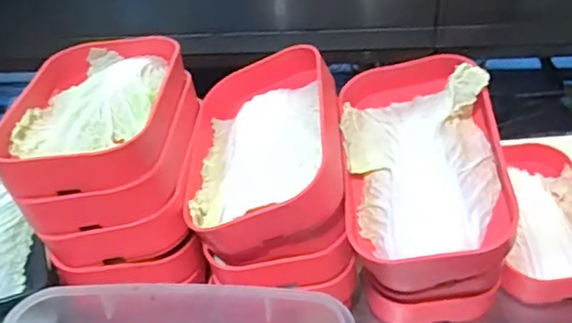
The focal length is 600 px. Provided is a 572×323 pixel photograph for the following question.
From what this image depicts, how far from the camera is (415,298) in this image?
1.691 ft

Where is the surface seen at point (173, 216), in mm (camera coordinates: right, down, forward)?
(-86, 42, 455)

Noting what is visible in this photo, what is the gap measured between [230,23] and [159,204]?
1.96 metres

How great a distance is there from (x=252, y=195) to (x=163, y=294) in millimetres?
98

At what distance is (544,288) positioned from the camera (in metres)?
0.54

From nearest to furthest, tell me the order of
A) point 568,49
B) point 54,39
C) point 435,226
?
point 435,226
point 568,49
point 54,39

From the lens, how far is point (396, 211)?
452 mm

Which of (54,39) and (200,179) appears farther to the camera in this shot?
(54,39)

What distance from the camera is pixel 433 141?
18.56 inches

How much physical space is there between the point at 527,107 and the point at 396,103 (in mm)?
1130

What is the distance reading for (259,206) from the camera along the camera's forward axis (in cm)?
44.2

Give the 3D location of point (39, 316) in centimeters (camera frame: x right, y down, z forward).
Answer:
(-18.5, 11.6, 45.0)

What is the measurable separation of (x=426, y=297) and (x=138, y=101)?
293 mm

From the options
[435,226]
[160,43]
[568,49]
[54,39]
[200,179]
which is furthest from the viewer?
[54,39]

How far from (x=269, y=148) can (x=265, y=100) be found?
0.06m

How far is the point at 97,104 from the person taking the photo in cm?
47.0

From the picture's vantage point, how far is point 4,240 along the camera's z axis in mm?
500

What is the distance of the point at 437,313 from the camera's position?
54.7 cm

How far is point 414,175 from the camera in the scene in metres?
0.46

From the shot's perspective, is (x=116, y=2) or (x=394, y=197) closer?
(x=394, y=197)

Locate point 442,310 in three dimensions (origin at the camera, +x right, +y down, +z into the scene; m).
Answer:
(0.143, 0.135, 0.546)

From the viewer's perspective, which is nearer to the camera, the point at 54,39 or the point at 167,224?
the point at 167,224

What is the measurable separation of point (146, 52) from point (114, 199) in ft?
0.56
